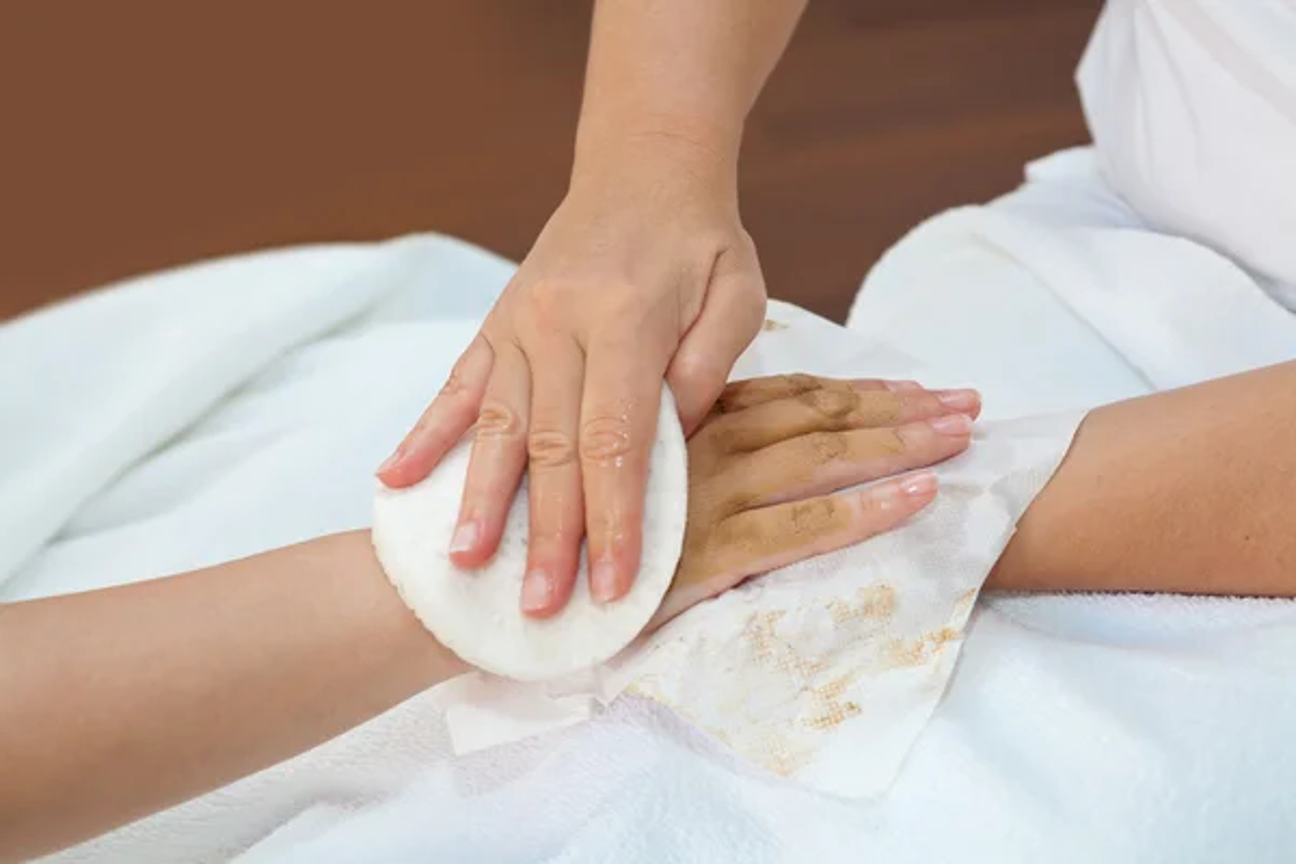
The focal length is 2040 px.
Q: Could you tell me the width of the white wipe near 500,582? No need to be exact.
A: 10 centimetres
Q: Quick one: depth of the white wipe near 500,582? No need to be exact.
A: 71 centimetres
